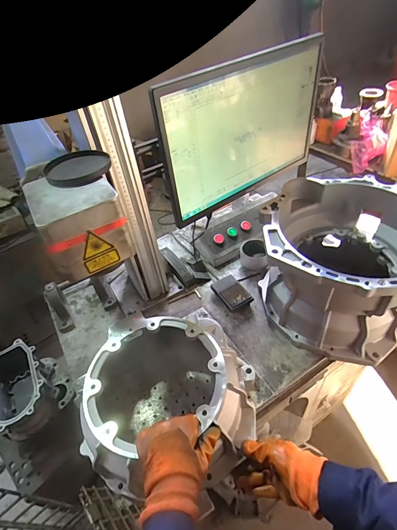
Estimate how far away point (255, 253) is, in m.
0.834
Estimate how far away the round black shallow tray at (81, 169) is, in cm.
41.3
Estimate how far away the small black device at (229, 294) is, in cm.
78.1
